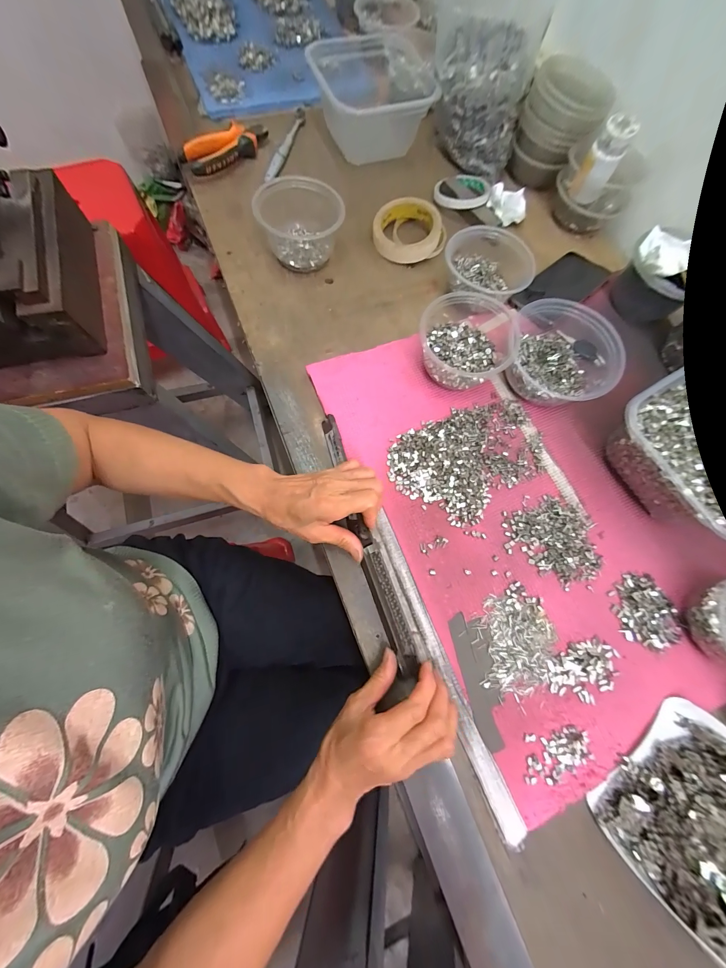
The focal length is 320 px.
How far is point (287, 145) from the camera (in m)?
0.513
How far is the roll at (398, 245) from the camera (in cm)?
48.1
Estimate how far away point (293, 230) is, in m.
0.413
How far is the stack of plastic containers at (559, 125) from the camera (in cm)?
50.0
